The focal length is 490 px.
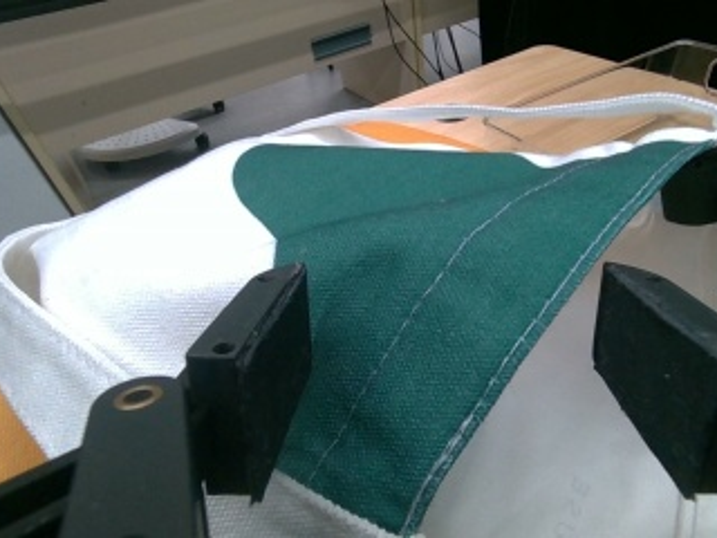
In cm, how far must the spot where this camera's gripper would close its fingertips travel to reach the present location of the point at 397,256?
1.5

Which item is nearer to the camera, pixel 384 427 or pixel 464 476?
pixel 384 427

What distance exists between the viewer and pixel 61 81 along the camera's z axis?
1264 mm

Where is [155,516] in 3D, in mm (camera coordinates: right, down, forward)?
(-19, 24, 49)

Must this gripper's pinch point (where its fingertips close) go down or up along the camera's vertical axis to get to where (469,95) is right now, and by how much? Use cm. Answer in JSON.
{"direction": "up", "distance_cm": 22.5}

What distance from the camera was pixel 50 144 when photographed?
1.320 m

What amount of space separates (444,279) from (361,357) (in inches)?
0.99

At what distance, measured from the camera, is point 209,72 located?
4.677ft

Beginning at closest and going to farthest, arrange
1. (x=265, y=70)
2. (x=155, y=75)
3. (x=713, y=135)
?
(x=713, y=135) → (x=155, y=75) → (x=265, y=70)

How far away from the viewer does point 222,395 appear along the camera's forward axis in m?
0.068

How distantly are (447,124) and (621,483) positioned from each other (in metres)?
0.421

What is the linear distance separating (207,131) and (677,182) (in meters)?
2.110

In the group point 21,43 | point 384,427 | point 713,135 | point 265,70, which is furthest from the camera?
point 265,70

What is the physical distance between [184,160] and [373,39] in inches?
32.52

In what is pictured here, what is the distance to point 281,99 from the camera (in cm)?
220.6

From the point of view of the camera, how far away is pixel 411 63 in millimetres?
1705

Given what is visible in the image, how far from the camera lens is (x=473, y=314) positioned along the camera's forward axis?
10.1 centimetres

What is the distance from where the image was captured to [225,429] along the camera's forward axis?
69 millimetres

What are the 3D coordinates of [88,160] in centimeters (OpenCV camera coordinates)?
(-104.0, -42.2, 198.1)

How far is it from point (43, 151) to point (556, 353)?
1.436 m

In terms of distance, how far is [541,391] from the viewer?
0.244m

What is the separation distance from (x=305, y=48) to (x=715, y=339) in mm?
1617

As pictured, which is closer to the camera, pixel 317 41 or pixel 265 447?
pixel 265 447

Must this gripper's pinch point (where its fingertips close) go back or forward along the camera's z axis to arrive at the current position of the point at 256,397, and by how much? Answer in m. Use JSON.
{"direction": "back", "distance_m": 0.040}

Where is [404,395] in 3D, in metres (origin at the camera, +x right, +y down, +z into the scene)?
(0.010, 0.026, 0.099)

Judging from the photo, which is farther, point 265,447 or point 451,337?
point 451,337

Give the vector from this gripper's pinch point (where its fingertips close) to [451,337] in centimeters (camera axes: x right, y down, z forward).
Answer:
(-0.1, 0.7, -1.2)
